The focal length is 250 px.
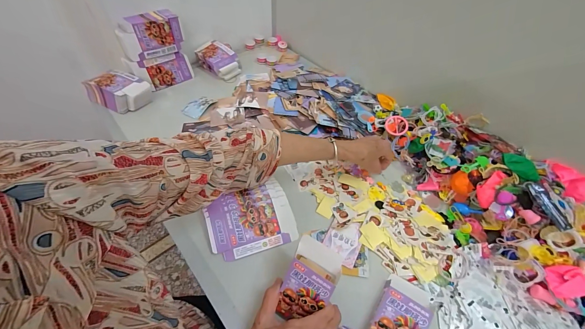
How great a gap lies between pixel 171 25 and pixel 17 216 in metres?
0.65

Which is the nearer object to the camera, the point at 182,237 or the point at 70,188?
the point at 70,188

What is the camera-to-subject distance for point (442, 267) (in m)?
0.41

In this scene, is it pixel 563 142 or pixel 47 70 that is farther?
pixel 47 70

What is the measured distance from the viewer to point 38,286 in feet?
0.56

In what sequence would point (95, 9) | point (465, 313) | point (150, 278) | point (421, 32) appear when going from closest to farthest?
1. point (150, 278)
2. point (465, 313)
3. point (421, 32)
4. point (95, 9)

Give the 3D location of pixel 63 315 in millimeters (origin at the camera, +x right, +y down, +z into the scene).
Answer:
(-172, 113, 186)

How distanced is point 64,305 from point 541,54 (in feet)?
2.78

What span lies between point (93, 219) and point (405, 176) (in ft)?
1.76

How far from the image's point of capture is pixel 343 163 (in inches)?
22.27

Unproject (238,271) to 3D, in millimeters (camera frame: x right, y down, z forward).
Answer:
(-90, 179, 416)

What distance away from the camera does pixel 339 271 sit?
0.33 meters

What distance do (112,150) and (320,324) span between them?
0.30 meters

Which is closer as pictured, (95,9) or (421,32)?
(421,32)

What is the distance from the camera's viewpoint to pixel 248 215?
0.44 metres

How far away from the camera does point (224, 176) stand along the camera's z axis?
1.193 ft

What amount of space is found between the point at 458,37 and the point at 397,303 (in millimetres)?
555

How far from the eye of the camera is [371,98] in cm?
70.8

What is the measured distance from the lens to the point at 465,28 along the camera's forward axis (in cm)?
52.7

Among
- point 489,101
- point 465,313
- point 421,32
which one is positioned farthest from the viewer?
point 489,101

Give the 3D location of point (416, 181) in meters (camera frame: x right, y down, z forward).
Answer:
(0.269, 0.037, 0.540)

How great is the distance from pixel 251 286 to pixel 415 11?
23.33 inches

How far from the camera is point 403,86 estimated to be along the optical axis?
71.5cm
